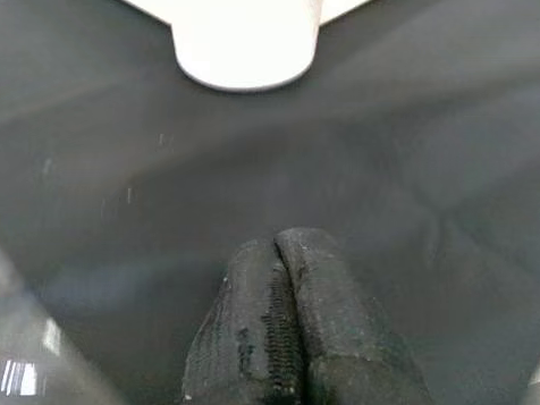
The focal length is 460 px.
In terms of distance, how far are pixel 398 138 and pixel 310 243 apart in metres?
0.095

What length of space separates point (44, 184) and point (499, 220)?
0.456 ft

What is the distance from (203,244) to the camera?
12.3 cm

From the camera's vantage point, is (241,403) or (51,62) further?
(51,62)

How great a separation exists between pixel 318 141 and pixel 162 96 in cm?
7.9

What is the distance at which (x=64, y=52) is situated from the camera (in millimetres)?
216

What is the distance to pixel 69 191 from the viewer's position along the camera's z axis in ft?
0.461

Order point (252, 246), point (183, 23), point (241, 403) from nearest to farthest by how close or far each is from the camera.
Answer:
point (241, 403) < point (252, 246) < point (183, 23)

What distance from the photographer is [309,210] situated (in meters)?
0.136

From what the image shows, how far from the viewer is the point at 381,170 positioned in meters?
0.152

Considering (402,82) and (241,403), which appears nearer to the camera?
(241,403)

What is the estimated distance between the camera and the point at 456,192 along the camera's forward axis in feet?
0.476

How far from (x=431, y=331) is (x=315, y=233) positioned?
4.2cm

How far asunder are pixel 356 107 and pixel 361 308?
0.127 meters

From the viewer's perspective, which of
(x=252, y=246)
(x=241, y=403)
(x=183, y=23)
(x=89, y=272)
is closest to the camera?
(x=241, y=403)

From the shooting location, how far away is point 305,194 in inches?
5.53

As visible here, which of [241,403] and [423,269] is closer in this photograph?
[241,403]

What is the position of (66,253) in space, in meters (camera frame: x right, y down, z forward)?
(-0.055, 0.014, 0.121)

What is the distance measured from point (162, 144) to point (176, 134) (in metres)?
0.012

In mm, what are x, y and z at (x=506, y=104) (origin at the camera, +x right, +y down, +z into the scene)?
(91, -38, 182)

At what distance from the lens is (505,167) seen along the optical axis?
0.506ft

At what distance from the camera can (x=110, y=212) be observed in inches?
5.25

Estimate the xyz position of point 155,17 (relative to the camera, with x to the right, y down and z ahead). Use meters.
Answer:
(-0.062, -0.100, 0.245)
